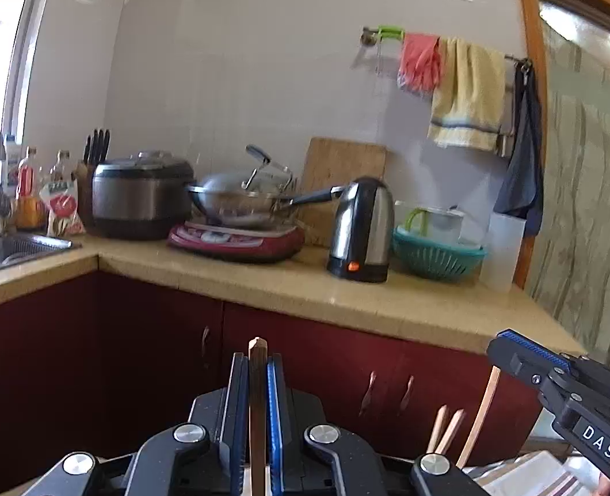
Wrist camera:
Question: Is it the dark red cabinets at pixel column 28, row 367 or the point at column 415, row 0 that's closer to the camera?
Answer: The dark red cabinets at pixel column 28, row 367.

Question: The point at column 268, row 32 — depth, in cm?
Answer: 113.7 centimeters.

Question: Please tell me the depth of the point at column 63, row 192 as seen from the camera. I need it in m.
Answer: 0.904 meters.

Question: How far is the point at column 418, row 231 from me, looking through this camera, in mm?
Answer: 948 millimeters.

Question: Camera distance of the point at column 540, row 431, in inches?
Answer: 52.6 inches.

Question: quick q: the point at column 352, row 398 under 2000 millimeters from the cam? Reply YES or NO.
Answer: YES.

